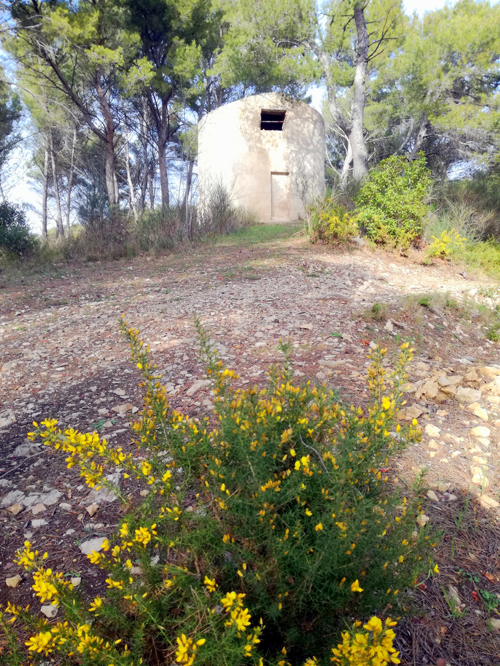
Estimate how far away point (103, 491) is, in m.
1.791
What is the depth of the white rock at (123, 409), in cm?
238.5
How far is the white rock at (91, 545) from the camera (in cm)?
151.4
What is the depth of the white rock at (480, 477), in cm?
182.7
